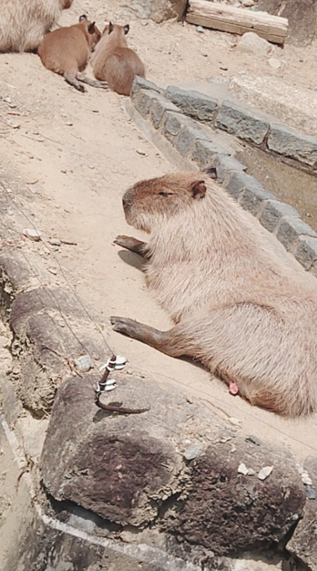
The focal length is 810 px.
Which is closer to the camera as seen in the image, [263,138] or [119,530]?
[119,530]

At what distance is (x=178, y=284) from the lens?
443 cm

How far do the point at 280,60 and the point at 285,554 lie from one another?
7519 mm

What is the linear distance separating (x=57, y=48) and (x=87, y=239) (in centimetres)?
333

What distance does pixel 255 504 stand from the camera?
322 cm

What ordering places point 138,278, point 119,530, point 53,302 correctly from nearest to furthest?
point 119,530 < point 53,302 < point 138,278

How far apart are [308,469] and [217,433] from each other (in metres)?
0.43

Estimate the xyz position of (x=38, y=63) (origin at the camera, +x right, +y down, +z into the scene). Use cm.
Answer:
(-113, -207, 757)

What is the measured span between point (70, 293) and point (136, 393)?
878 millimetres

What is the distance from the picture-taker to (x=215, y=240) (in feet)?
15.0

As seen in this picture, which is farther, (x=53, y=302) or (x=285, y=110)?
(x=285, y=110)

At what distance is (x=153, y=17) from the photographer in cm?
966

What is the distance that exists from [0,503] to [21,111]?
12.7 ft

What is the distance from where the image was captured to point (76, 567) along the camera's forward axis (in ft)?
10.2

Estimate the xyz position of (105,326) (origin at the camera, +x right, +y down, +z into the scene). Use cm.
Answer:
(-26, 20, 393)

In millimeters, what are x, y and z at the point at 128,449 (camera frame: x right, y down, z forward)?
(-115, 620, 3092)

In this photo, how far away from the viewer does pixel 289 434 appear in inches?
149

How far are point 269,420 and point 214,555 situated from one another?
2.52 ft

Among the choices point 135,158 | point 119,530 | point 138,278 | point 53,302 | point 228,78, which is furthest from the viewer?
point 228,78

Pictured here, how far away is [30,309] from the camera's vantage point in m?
3.74

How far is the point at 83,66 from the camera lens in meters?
7.94

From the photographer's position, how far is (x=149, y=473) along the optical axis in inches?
123

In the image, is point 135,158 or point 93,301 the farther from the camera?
point 135,158
